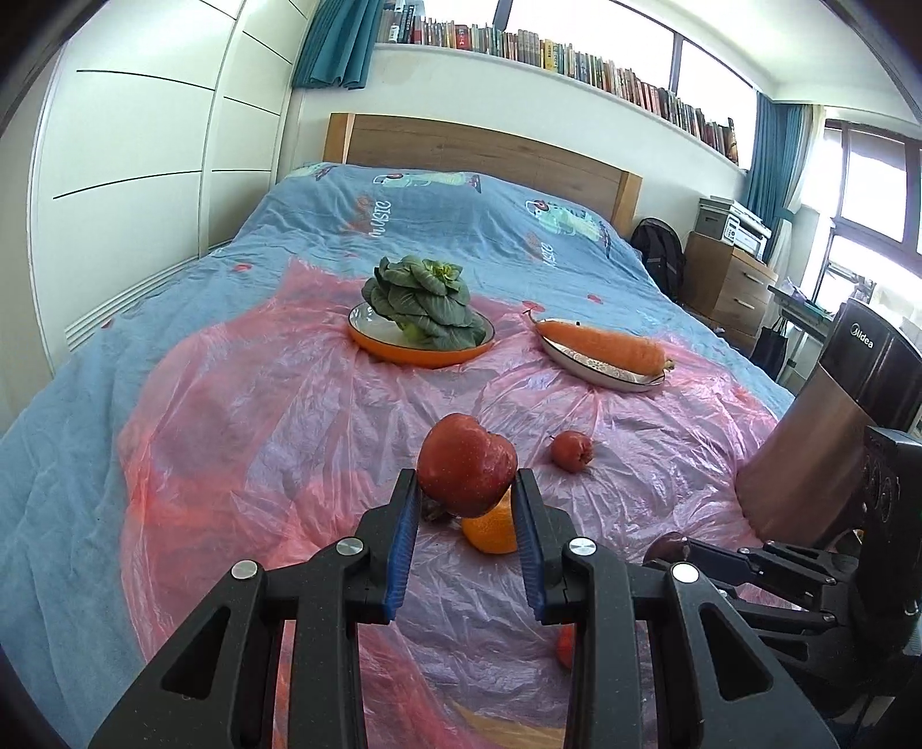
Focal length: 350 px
Suppose a person claims the carrot near <628, 352> is farther from the lens than the red apple near <465, 466>. Is that person wrong or right?
[a] right
[b] wrong
Answer: [a]
Suppose this picture is shown in a mirrored, selfie-style preview. Does the red apple near <465, 466> appear on the left or right side of the carrot near <628, 352>?
[a] right
[b] left
Answer: [a]
If this picture were rotated 180 degrees, would the carrot near <628, 352> end up to the right or left of the red apple near <465, 466>?
[a] left
[b] right
Answer: [a]
If the picture were mirrored top-to-bottom, would the carrot near <628, 352> then sit nearer the bottom edge than the red apple near <465, 466>?
[a] no
[b] yes
Answer: [b]
